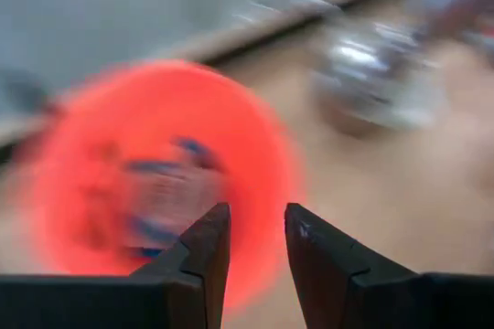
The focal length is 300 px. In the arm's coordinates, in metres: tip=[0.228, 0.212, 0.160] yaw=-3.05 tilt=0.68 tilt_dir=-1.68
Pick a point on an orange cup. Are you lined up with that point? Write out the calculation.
Orange cup: pixel (102, 174)
Spot straight below the gripper: (216, 244)
Gap right in the image ≈ -0.094 m
Gap up in the image ≈ 0.050 m
Image right, in the arm's axes = (cos(yaw), sin(yaw)) = (cos(-3.05), sin(-3.05)) = (-0.996, -0.091)
Image up, in the arm's axes = (-sin(yaw), cos(yaw)) = (0.091, -0.996)
Move = gap right × image right + gap up × image up = -0.094 × (-0.996, -0.091) + 0.050 × (0.091, -0.996) = (0.098, -0.041) m
New position = tip + move = (0.228, 0.212) + (0.098, -0.041) = (0.326, 0.171) m
Distance to move = √(0.098² + (-0.041)²) = 0.106 m
Lined up (within 0.02 m)? 0.106 ≥ 0.02, so no
